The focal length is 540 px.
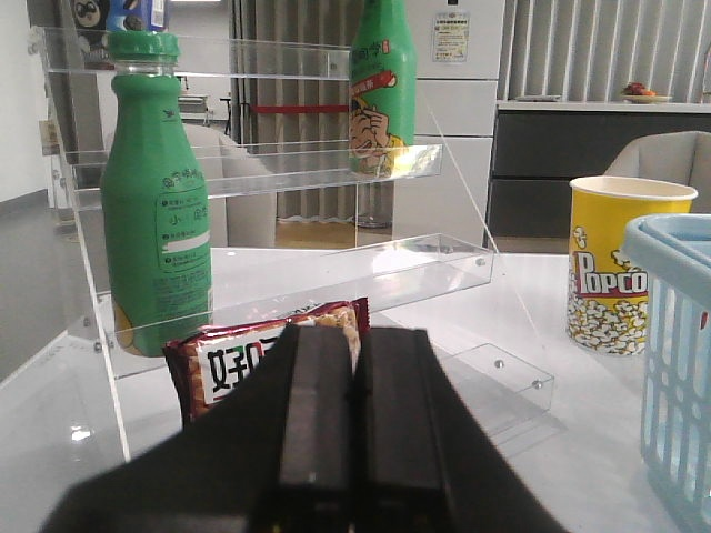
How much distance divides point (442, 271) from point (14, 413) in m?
0.395

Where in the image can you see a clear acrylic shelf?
(334, 167)

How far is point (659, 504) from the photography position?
1.252 ft

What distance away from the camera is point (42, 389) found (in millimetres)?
517

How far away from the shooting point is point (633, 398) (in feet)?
1.689

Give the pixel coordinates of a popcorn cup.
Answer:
(622, 261)

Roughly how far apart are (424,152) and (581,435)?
0.289 m

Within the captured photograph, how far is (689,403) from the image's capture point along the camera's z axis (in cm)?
33.6

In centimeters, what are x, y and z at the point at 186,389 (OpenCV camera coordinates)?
(-10.2, 8.8, 32.9)

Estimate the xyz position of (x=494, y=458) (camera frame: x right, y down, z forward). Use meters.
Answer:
(0.019, 0.030, 0.077)

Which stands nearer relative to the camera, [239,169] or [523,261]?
[239,169]

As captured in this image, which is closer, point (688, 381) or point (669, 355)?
point (688, 381)

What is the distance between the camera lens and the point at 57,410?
0.484 meters

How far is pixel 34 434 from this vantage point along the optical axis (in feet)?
1.479

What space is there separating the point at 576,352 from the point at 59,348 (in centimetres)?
56.1

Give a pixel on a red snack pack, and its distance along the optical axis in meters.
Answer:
[217, 368], 0.333 meters

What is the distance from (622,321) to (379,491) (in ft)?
1.906

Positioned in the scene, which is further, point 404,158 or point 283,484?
point 404,158

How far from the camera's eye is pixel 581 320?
60.5 centimetres

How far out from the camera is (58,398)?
0.503 metres

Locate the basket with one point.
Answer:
(680, 334)
